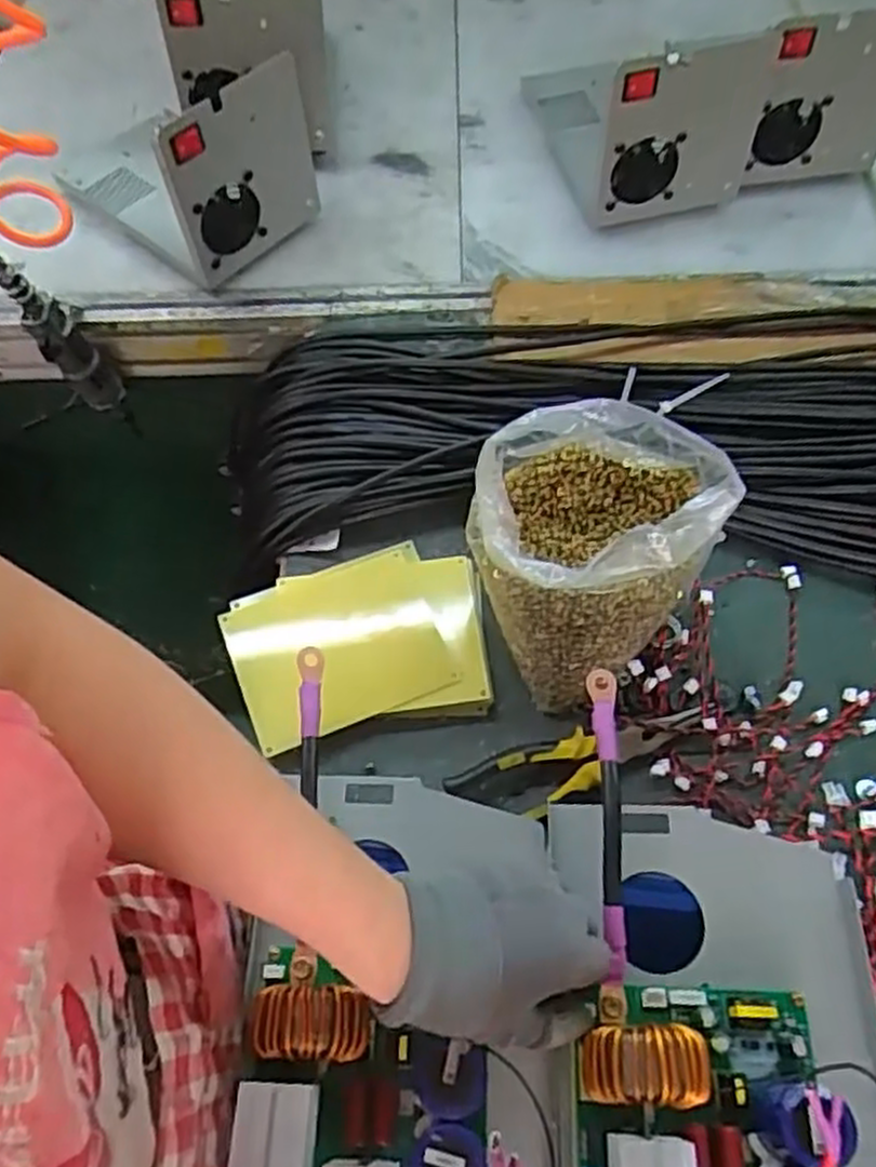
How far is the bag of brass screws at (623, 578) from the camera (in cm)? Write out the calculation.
Edges: (567, 403), (567, 711)
Physical size ≈ 22.1 cm
Size in the image = 711 − 403 = 308 px
Focal length ≈ 840 px
Distance from the camera = focal length × physical size ÷ size in the image = 840 × 22.1 ÷ 308 = 60.3 cm
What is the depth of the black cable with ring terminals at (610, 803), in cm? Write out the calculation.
Edges: (599, 670), (615, 1025)
Physical size ≈ 20.2 cm
Size in the image = √((615 − 599)² + (1025 − 670)²) = 355 px
Distance from the camera = focal length × physical size ÷ size in the image = 840 × 20.2 ÷ 355 = 47.8 cm
